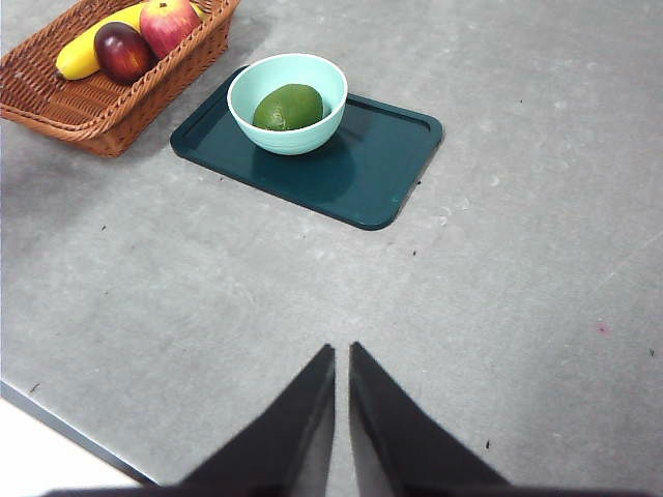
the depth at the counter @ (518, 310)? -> 0.385 m
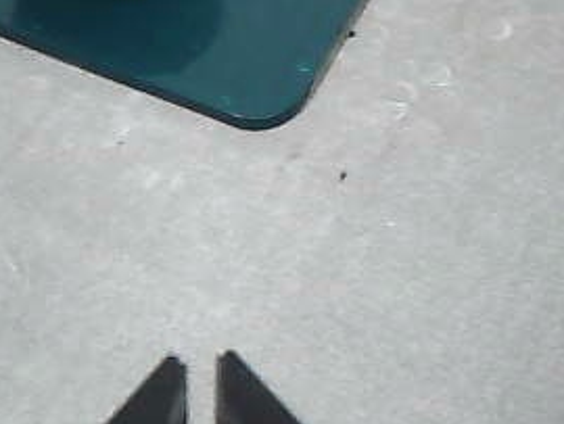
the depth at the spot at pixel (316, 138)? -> 0.437 m
